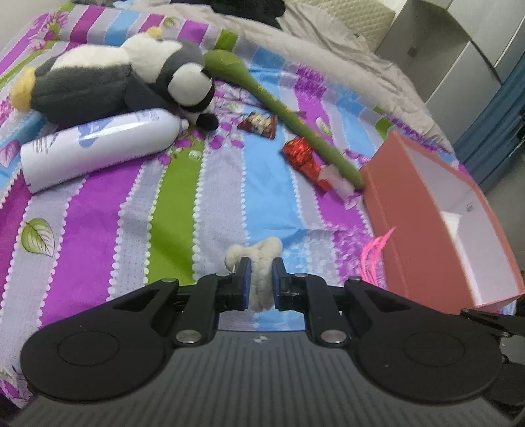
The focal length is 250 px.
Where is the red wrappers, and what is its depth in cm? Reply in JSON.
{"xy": [305, 161], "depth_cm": 39.1}
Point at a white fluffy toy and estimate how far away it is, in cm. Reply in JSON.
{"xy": [259, 263], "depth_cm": 14.3}
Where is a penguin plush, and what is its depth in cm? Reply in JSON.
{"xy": [108, 79], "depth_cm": 24.8}
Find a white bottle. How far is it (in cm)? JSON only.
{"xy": [98, 148], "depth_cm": 23.0}
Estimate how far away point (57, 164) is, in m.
0.197
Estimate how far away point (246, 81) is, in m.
0.463
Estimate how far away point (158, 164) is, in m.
0.304
